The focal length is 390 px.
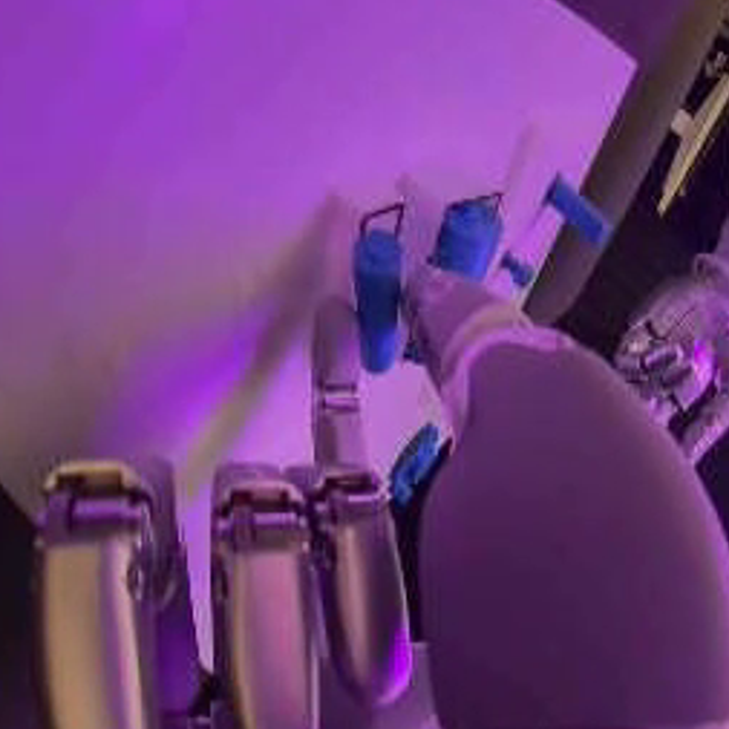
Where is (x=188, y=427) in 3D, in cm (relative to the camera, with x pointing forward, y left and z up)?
(12.6, 6.0, -1.6)

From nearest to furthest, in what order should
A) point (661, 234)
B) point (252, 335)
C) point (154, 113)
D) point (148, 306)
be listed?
point (154, 113), point (148, 306), point (252, 335), point (661, 234)

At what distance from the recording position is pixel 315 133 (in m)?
0.103

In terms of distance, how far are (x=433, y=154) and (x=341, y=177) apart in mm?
45

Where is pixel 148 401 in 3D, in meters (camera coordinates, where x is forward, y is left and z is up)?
(0.107, 0.065, -0.007)

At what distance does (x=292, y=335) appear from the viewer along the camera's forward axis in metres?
0.143

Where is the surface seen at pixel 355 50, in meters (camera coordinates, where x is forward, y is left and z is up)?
(0.095, 0.004, 0.069)

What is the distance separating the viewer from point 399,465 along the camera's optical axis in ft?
1.127

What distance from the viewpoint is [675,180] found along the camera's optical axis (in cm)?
125.6

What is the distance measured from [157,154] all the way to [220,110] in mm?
16

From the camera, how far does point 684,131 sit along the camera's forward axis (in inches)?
44.46

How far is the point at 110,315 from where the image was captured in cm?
8.6

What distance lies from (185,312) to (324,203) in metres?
0.049

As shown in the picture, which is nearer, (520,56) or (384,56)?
(384,56)

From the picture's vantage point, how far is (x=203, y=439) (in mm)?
135

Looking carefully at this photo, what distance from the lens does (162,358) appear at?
4.12 inches

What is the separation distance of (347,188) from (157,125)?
6.4 cm

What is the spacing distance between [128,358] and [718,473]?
5.740 feet

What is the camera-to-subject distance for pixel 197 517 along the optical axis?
0.153m

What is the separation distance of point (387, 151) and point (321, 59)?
0.040 metres

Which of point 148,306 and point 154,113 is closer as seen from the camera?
point 154,113

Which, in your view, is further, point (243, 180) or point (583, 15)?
point (583, 15)

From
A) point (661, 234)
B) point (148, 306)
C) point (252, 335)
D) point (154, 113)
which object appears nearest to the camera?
point (154, 113)
